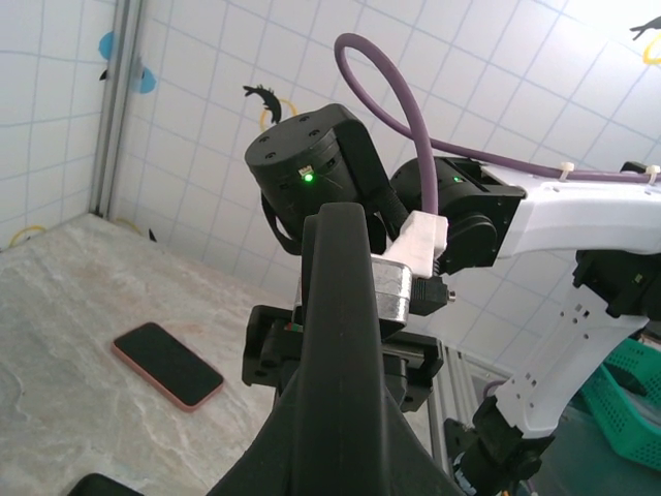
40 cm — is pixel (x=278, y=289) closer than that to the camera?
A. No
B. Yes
A. No
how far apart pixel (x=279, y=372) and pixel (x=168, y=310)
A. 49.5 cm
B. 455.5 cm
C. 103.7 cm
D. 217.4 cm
A. 49.5 cm
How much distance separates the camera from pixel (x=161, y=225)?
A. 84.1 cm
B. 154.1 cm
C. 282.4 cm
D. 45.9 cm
A. 84.1 cm
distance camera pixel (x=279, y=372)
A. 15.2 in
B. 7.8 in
B. 7.8 in
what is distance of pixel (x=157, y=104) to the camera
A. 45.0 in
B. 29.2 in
B. 29.2 in
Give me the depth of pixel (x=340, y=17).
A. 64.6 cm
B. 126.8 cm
A. 64.6 cm
